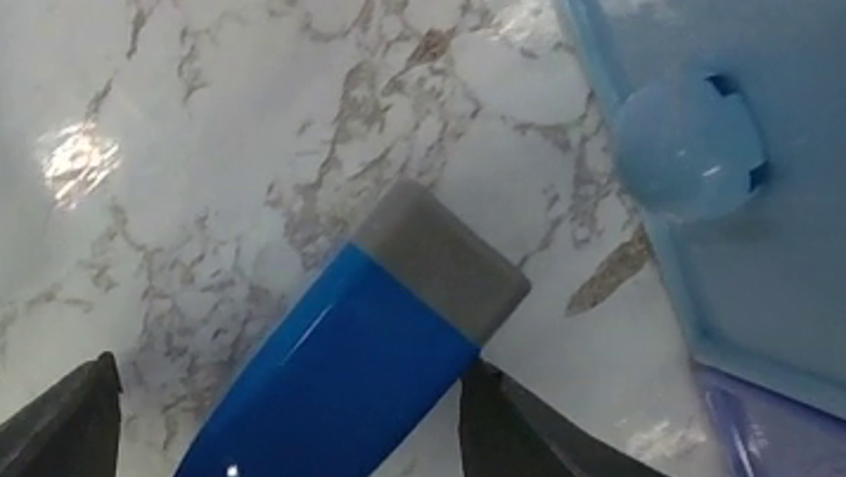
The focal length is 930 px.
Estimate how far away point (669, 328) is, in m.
0.155
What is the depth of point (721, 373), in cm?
14.6
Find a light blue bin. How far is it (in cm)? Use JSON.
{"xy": [825, 157], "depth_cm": 9.5}
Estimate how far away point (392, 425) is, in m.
0.128
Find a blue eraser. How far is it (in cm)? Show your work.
Pixel: (351, 402)
Edge pixels: (281, 324), (410, 431)
Apparent size = sqrt((410 - 281)^2 + (431 - 324)^2) = 168 px
Real size: about 2.3 cm
Distance = focal length * real size / apparent size = 930 * 2.3 / 168 = 12.7 cm
